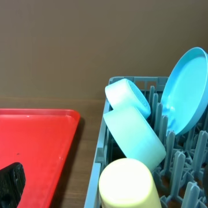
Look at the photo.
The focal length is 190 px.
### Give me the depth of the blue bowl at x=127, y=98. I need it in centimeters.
~35.6 centimeters

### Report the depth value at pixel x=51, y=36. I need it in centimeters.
~57.0 centimeters

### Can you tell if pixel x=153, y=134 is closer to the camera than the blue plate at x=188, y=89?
Yes

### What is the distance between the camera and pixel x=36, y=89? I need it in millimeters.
~652 millimeters

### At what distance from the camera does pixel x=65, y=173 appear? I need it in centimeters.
~34.3 centimeters

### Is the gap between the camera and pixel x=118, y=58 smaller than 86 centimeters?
Yes

